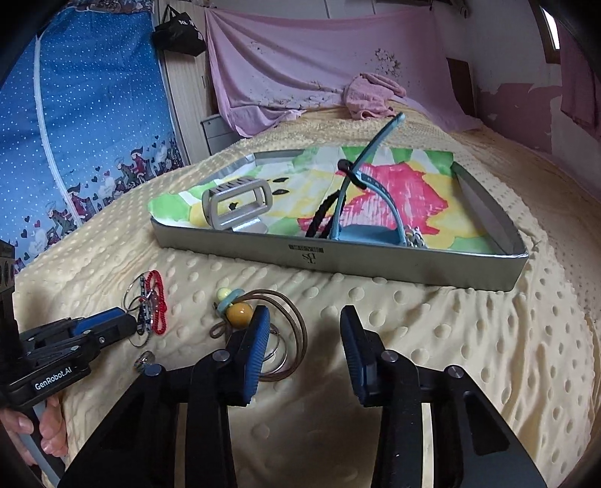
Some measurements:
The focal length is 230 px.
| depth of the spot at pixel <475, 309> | 0.113 m |
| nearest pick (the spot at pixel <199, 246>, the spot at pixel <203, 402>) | The spot at pixel <203, 402> |
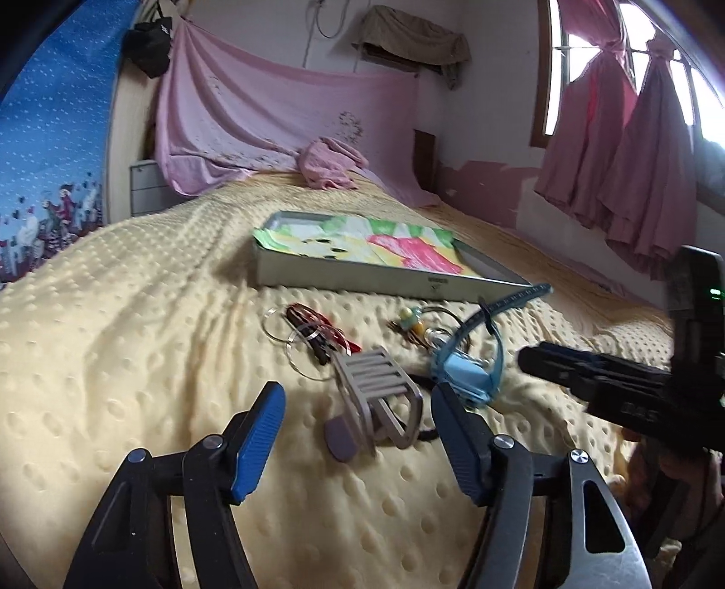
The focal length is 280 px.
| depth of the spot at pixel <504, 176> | 1.207 m |
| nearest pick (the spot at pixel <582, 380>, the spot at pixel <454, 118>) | The spot at pixel <582, 380> |
